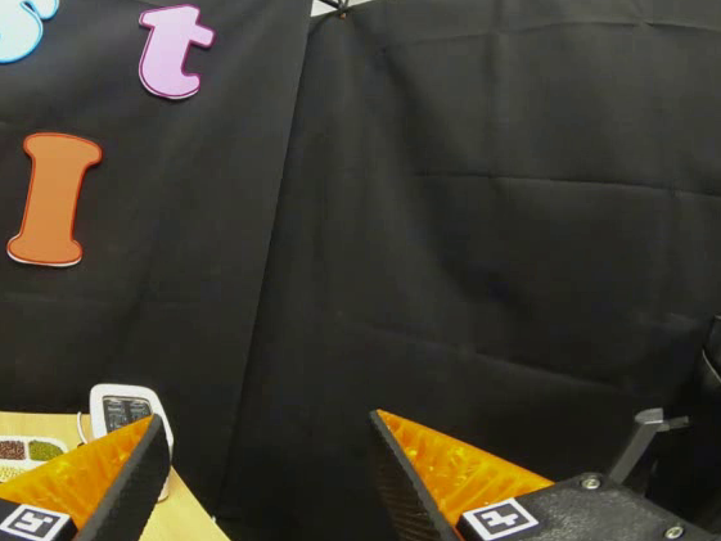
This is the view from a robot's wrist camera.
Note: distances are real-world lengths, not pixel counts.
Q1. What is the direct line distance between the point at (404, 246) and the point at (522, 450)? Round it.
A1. 0.55 m.

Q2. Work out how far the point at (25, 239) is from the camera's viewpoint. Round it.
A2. 0.61 m.

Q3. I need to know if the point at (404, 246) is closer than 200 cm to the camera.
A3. Yep.

